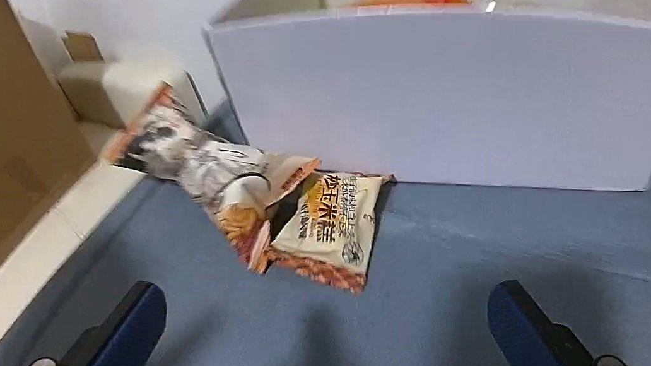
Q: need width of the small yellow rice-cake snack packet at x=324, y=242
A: Roughly 0.048m
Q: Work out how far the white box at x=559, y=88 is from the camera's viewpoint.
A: Roughly 0.172m
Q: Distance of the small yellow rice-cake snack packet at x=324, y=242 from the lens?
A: Roughly 0.212m
